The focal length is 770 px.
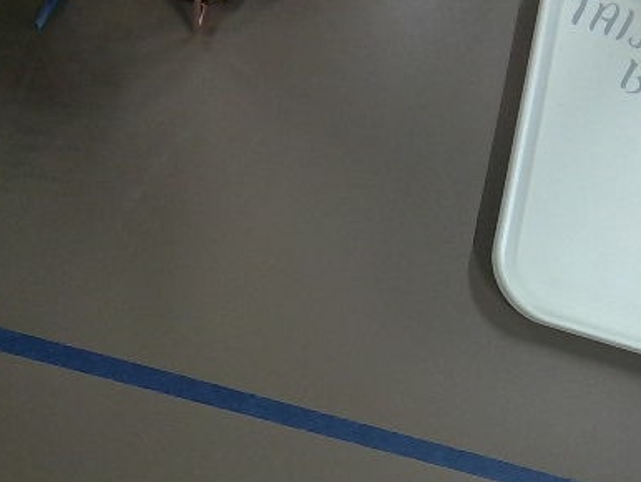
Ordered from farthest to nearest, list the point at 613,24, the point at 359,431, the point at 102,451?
the point at 613,24 > the point at 359,431 > the point at 102,451

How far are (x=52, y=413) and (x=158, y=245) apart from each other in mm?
87

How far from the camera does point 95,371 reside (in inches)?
13.26

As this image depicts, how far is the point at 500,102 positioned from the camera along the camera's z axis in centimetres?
41.6

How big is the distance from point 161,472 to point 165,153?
148mm

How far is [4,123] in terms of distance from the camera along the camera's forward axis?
0.364m

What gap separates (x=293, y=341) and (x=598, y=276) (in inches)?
6.41

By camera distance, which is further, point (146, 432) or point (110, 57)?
point (110, 57)

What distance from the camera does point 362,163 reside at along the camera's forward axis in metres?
0.390

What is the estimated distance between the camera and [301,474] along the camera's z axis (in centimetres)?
33.9

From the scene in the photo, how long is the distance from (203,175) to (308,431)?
0.130 metres

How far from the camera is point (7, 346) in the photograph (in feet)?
1.095

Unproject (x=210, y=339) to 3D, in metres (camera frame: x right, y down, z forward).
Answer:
(-0.050, 0.045, 0.350)

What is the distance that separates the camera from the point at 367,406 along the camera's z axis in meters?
0.354

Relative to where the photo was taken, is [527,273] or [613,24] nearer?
[527,273]

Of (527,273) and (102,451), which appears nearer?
(102,451)

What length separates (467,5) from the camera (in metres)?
0.430

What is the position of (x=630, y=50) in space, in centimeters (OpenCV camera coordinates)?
(17.5, -10.7, 43.9)

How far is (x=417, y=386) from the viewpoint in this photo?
361mm

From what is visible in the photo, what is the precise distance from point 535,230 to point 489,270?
34 millimetres

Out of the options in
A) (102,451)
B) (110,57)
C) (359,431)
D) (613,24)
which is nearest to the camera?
(102,451)

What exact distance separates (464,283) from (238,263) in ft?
0.366

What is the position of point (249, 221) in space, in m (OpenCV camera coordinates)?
(-0.033, -0.009, 0.370)
